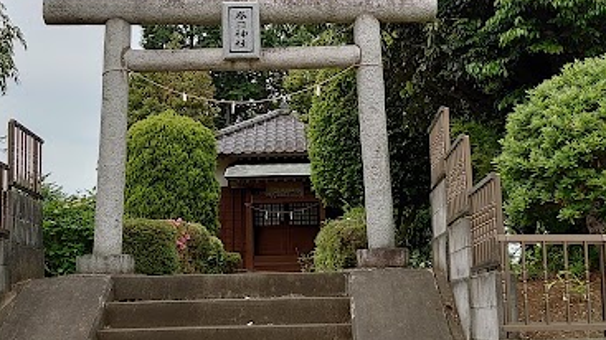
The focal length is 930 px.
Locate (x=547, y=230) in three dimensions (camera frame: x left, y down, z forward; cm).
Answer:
(-241, 59, 918)

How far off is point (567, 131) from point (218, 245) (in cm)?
765

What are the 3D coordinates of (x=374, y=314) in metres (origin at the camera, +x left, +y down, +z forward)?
(-0.60, 1.23, 7.95)

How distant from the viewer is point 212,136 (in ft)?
55.4

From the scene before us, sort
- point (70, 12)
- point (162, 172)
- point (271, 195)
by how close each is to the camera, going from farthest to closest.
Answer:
point (271, 195)
point (162, 172)
point (70, 12)

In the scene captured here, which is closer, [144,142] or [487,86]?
[487,86]

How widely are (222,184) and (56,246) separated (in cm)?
876

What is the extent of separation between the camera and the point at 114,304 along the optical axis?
838cm

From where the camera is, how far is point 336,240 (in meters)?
13.2

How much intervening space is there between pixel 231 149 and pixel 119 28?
10.7 meters

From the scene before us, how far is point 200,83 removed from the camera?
86.9 ft

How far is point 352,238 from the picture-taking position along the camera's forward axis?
42.4 ft

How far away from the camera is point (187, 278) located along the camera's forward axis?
886cm

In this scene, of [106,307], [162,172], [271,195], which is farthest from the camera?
[271,195]

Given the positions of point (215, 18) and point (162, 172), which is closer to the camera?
point (215, 18)

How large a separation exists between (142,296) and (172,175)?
724cm

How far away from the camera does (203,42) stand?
31456 mm

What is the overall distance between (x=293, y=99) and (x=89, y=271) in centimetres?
991

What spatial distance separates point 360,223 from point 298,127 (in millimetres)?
9592

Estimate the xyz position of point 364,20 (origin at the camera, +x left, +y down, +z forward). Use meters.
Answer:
(-0.68, -1.66, 10.21)

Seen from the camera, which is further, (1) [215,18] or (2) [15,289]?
(1) [215,18]

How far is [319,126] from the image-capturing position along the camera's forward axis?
1703 cm

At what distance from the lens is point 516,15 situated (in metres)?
11.3
